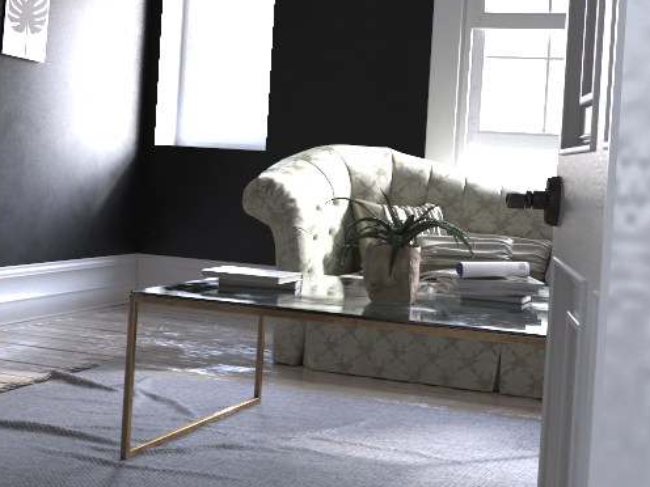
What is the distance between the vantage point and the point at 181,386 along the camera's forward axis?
5.15 metres

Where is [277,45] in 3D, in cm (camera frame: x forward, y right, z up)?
(760, -31, 131)

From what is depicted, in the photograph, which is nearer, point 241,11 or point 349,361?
point 349,361

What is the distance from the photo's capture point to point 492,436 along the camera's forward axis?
453 cm

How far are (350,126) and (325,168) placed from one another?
4.07 ft

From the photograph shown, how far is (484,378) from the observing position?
5.46 meters

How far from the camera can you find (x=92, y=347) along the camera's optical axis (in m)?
6.07

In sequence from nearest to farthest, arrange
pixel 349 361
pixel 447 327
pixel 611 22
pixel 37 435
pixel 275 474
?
pixel 611 22 < pixel 447 327 < pixel 275 474 < pixel 37 435 < pixel 349 361

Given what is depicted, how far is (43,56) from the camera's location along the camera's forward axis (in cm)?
679

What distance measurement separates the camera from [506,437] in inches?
178

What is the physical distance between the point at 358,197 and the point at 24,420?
2.67 meters

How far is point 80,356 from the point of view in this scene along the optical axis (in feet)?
19.0

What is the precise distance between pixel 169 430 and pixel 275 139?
11.7 ft

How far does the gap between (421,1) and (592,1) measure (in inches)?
225

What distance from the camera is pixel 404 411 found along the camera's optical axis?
490 cm

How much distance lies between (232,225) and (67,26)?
5.58 feet

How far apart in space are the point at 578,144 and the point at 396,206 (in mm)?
4715

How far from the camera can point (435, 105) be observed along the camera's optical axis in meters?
7.09

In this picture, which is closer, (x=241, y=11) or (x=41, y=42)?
(x=41, y=42)

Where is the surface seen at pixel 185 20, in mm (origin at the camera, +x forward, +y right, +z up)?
(8165, -987, 1581)

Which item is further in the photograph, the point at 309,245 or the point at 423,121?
the point at 423,121

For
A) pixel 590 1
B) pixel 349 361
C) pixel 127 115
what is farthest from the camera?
pixel 127 115

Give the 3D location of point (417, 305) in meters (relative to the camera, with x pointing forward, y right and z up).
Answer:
(3.91, 0.31, -0.21)
